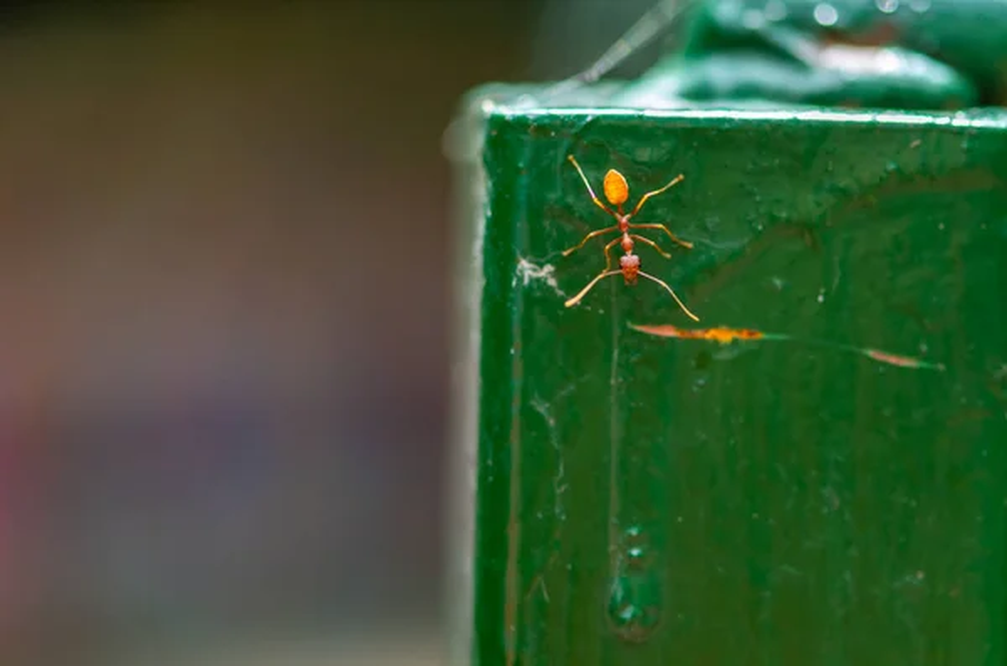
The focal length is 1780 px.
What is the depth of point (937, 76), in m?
0.153
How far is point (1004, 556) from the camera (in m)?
0.126
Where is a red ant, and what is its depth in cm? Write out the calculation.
Pixel: (626, 239)
Edges: (610, 170), (693, 319)
Size in the image = √((693 − 610)² + (319 − 170)²) = 171 px
Actual size ≈ 1.2 cm
Distance from the camera = focal length × actual size / size in the image = 1780 × 1.2 / 171 = 12.5 cm
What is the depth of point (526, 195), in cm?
12.5
